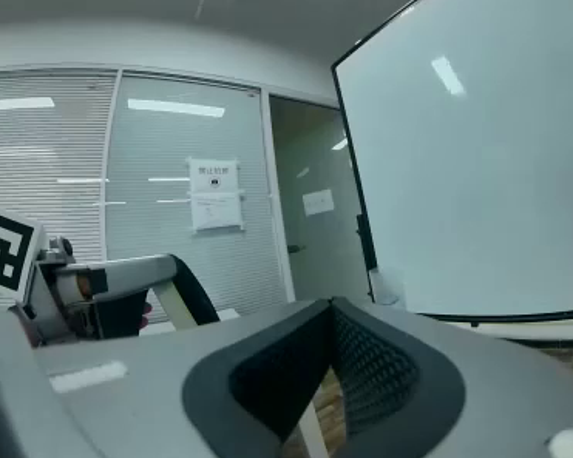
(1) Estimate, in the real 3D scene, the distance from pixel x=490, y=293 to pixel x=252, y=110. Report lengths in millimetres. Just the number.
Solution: 1861
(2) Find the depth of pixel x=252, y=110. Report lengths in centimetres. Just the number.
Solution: 172
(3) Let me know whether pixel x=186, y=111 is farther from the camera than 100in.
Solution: No
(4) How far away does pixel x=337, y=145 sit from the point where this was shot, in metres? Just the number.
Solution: 2.09
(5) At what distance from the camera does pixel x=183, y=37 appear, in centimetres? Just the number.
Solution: 152
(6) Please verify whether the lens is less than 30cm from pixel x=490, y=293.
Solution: No
